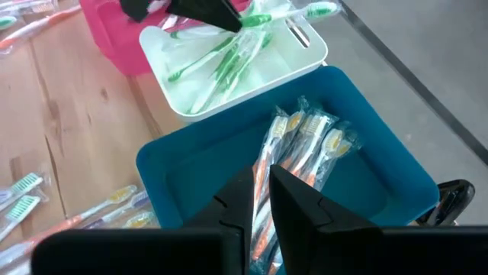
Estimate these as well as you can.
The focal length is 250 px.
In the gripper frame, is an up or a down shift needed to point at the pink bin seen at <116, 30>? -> up
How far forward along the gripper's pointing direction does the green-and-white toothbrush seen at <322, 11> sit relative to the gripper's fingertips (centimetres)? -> about 23.8 centimetres
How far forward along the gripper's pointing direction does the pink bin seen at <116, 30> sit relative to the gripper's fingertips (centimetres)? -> about 33.0 centimetres
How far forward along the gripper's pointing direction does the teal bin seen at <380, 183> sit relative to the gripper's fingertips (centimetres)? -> about 17.0 centimetres
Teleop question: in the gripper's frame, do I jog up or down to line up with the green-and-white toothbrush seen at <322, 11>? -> up
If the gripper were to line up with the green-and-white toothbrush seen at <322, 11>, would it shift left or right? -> right
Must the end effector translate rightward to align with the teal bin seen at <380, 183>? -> yes
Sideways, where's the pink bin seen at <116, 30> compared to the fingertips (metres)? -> 0.212 metres left
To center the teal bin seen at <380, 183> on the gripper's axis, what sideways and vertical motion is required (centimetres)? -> 15.8 centimetres right and 10.6 centimetres down
